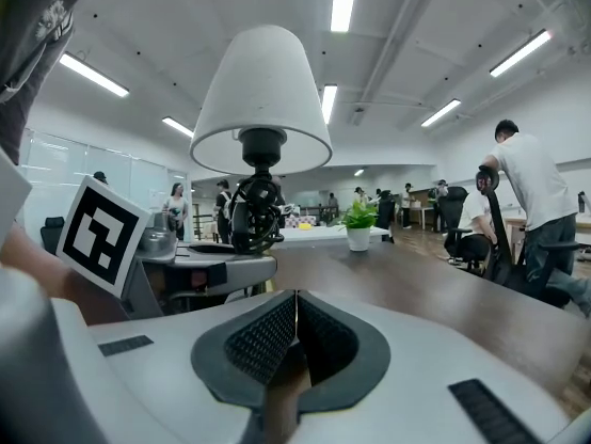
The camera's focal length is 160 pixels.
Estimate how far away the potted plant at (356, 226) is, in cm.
67.3
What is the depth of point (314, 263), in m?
0.570
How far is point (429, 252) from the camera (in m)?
2.463
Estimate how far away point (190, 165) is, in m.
4.084
